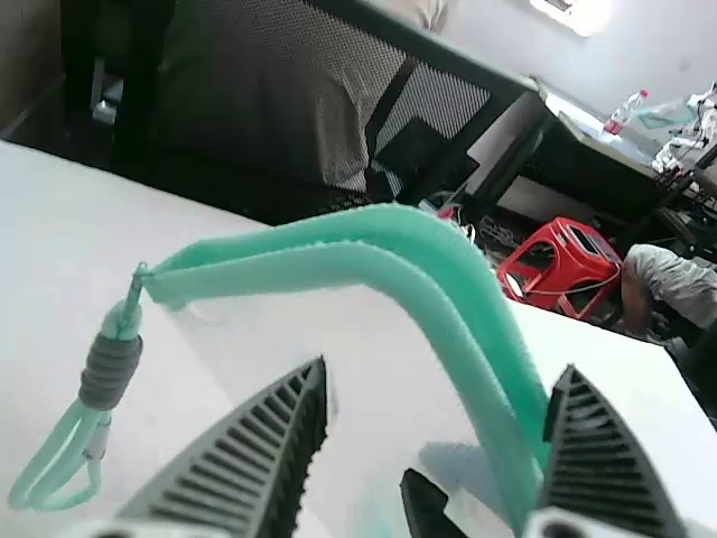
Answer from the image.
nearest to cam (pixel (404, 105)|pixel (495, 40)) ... pixel (404, 105)
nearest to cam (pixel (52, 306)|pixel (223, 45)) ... pixel (52, 306)
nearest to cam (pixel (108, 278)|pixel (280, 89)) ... pixel (108, 278)
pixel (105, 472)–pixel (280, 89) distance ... 0.508m
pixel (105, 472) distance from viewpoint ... 0.302m
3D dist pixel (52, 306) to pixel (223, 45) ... 0.400m
